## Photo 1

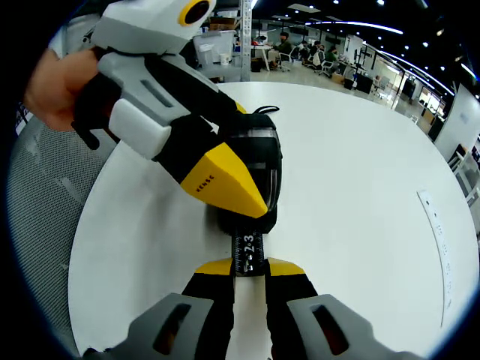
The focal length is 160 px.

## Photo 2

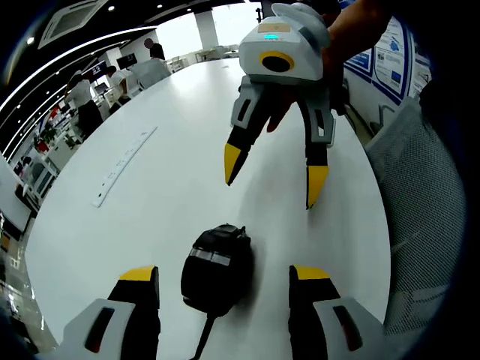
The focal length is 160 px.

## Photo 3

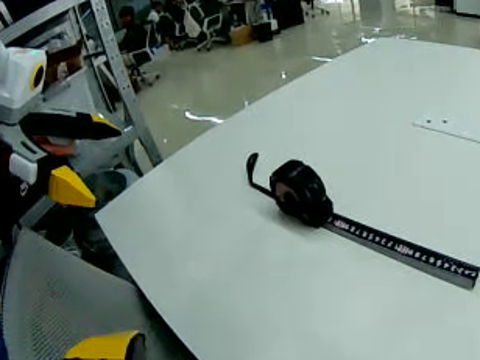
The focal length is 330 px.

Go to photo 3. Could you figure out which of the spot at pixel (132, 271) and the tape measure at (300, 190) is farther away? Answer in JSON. {"result": "spot at pixel (132, 271)"}
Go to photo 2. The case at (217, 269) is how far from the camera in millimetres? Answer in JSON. {"result_mm": 110}
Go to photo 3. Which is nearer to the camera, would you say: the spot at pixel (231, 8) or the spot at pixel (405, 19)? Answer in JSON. {"result": "spot at pixel (405, 19)"}
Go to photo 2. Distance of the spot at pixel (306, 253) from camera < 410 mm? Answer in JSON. {"result": true}
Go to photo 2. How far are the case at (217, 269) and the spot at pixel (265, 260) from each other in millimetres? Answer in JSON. {"result_mm": 95}
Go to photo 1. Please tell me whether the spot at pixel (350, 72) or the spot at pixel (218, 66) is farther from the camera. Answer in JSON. {"result": "spot at pixel (350, 72)"}
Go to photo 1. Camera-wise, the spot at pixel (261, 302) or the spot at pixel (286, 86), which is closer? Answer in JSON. {"result": "spot at pixel (261, 302)"}
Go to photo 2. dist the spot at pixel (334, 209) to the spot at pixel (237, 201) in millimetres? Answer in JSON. {"result_mm": 152}
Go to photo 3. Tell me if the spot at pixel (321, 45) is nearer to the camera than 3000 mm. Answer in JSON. {"result": false}
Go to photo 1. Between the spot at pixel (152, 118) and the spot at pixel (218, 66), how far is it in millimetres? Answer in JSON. {"result_mm": 1069}
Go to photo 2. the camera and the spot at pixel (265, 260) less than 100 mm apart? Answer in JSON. {"result": false}
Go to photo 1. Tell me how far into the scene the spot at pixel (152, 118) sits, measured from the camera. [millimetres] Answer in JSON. {"result_mm": 56}
